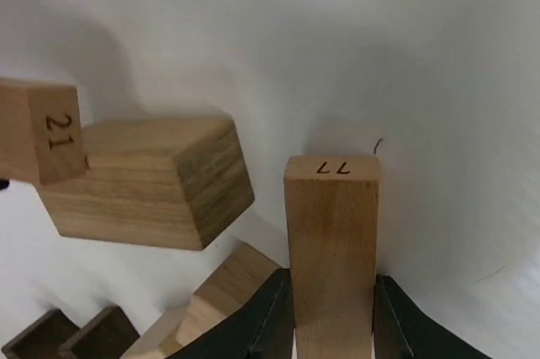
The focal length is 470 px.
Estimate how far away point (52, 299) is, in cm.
23.7
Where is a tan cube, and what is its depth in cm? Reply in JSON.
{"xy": [164, 183], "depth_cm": 12.1}
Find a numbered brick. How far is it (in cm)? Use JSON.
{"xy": [15, 126], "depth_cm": 11.0}
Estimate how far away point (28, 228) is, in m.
0.21
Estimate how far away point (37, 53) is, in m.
0.15
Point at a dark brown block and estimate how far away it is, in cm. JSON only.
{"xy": [37, 344], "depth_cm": 22.7}
